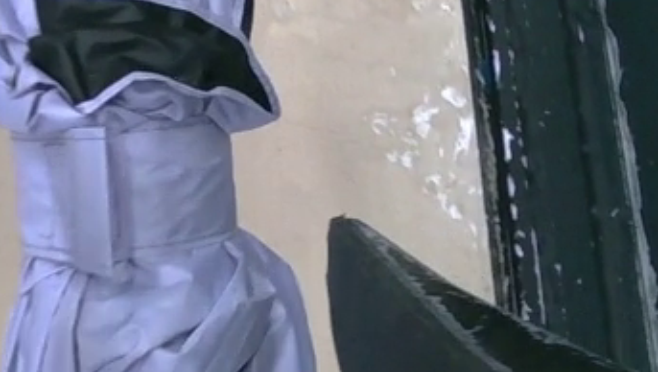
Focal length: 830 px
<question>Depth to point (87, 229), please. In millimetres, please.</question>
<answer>Point (87, 229) sits about 169 millimetres away.</answer>
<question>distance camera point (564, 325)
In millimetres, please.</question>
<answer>466 millimetres.</answer>
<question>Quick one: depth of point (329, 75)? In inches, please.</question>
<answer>It's roughly 19.0 inches from the lens.</answer>
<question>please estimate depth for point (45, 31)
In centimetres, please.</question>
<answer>Somewhere near 16.9 centimetres.</answer>
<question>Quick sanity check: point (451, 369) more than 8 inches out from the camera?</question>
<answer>no</answer>
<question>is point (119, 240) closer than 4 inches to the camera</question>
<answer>no</answer>
